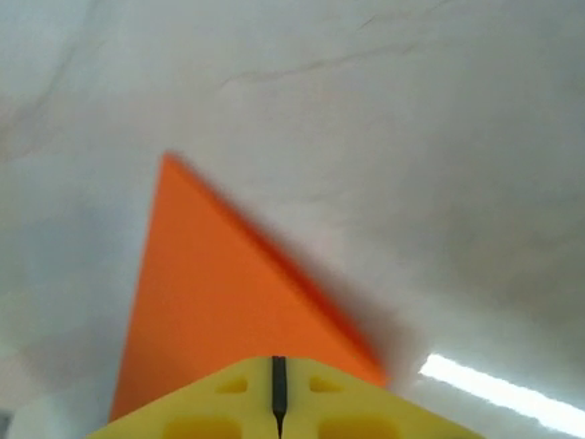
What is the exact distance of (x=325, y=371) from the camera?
85 mm

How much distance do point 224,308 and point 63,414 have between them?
164mm

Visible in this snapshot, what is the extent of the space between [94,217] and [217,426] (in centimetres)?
15.1

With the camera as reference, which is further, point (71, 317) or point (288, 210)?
point (71, 317)

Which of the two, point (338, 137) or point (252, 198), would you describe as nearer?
point (338, 137)

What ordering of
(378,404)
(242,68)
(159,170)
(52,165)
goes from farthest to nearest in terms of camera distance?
1. (52,165)
2. (159,170)
3. (242,68)
4. (378,404)

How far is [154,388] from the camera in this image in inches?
7.83

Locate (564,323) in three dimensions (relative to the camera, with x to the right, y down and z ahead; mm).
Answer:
(48, 18, 96)

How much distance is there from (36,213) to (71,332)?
5.7 centimetres

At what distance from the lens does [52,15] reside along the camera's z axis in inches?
7.54

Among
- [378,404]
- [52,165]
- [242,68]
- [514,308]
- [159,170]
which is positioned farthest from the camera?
[52,165]

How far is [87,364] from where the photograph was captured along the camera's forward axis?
23.6 centimetres

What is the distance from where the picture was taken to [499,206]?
9.8 cm

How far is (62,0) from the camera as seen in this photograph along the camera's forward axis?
0.185 metres

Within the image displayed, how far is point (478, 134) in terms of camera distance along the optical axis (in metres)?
0.098

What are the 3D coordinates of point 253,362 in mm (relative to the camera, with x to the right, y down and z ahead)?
(-7, 24, 88)

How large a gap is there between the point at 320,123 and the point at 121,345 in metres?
0.138

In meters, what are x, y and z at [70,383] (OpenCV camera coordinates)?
(-0.108, 0.079, 0.254)

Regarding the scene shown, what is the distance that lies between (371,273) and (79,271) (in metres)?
0.149

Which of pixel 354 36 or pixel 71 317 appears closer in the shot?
pixel 354 36

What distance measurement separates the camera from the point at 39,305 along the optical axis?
26.1 cm

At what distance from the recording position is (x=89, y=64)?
0.598 feet

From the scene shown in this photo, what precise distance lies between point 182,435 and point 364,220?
64 mm
